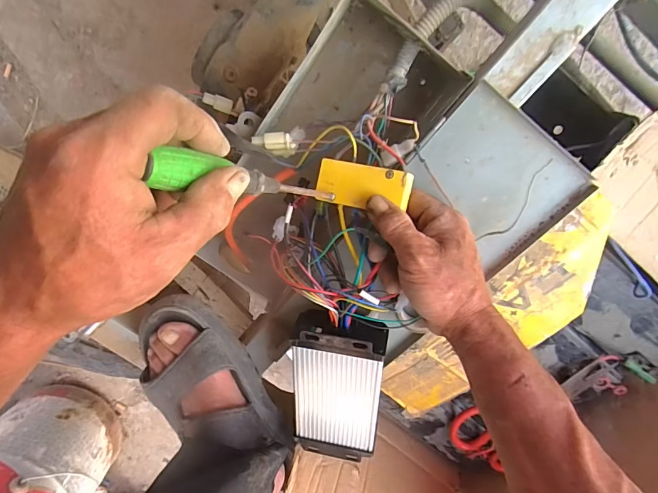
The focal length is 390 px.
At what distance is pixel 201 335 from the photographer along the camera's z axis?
0.433 metres

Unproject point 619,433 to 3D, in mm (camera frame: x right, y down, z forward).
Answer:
(323, 208, 438)

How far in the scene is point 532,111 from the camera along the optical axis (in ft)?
1.665

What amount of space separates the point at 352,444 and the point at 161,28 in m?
0.925

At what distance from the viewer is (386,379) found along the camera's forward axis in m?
0.472

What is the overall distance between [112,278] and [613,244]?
0.388m

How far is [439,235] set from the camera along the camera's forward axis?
304mm

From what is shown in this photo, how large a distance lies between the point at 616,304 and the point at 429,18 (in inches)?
13.16

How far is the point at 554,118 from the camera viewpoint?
0.504 meters

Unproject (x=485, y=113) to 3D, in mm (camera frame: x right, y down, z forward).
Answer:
(127, -108, 320)

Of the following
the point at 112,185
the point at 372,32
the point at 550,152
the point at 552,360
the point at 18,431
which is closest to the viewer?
the point at 112,185

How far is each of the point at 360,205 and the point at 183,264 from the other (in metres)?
0.178

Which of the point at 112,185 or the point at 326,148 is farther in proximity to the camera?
the point at 326,148

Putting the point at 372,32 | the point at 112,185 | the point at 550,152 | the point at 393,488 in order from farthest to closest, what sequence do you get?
the point at 393,488, the point at 372,32, the point at 550,152, the point at 112,185

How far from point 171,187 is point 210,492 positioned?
9.47 inches

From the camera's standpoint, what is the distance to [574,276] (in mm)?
364

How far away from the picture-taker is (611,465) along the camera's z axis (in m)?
0.246

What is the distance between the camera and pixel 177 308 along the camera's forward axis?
0.430 m

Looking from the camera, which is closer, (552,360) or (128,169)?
(128,169)

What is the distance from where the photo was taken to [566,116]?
0.497 m

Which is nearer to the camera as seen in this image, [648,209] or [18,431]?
[648,209]

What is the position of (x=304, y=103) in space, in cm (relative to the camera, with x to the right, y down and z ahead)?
(-2.6, -15.5, 42.7)

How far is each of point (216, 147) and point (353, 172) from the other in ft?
0.477
